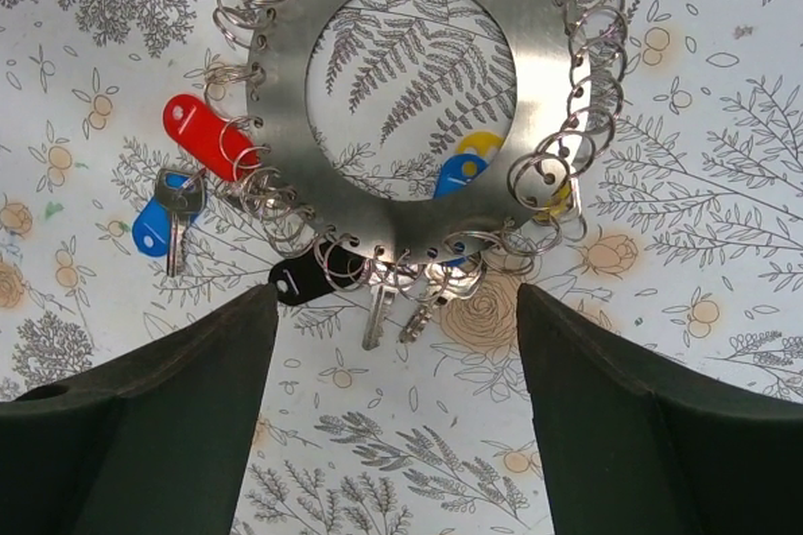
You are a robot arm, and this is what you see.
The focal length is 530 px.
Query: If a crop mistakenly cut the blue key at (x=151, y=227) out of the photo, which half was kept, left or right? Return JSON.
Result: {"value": "right"}
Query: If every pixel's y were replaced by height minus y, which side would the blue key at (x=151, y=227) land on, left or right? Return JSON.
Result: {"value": "left"}
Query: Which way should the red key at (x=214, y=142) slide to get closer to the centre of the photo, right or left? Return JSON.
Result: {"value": "right"}
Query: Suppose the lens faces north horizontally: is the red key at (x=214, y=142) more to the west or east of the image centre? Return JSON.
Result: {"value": "west"}
